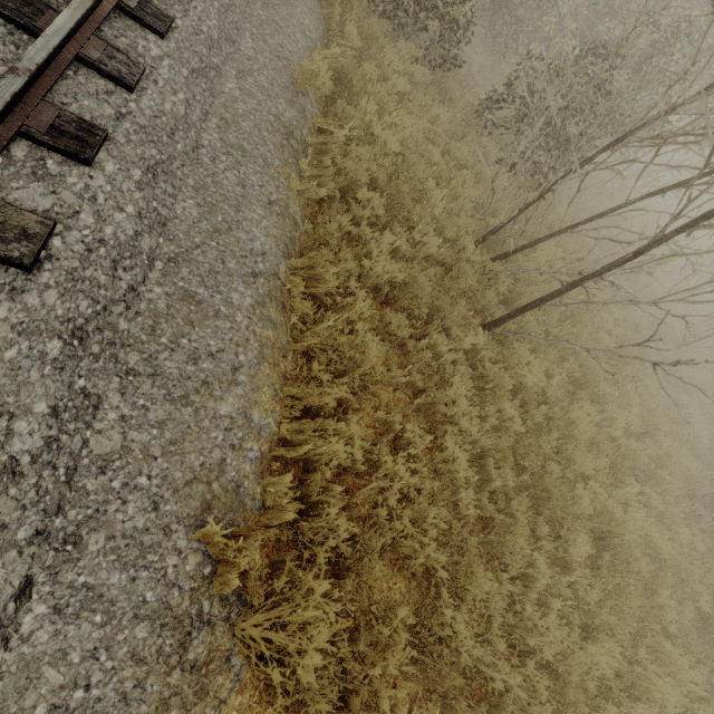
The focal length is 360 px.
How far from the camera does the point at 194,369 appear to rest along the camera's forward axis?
2652 mm

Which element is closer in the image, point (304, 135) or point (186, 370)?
point (186, 370)

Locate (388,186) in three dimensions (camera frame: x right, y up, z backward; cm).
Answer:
(51, 275, -577)

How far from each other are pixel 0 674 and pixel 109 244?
7.91 ft

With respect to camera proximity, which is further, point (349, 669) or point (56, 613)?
point (349, 669)

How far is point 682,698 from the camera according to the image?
495 centimetres

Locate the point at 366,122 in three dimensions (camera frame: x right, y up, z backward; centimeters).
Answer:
(16, 395, -601)

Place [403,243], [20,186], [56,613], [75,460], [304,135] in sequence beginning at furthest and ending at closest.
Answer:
[403,243] > [304,135] > [20,186] > [75,460] > [56,613]

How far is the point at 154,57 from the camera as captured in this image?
3.39 metres

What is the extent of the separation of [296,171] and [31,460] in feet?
12.8

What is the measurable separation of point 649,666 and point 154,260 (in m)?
7.48

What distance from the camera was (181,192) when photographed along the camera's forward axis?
3170 mm

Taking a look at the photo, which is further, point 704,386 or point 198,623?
point 704,386

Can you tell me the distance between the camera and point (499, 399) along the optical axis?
5.34 m

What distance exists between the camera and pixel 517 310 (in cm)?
579

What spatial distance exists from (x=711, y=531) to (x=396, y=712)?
9.61 m

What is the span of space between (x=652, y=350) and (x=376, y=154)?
10796mm

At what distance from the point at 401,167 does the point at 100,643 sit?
6.57 meters

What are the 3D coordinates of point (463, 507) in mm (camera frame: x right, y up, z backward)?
(1264, -1780, -4234)

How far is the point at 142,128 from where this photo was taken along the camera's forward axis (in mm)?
3012

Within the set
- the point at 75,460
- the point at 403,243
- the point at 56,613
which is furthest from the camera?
the point at 403,243

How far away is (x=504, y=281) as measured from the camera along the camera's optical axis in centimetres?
704

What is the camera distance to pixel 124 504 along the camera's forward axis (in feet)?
6.93
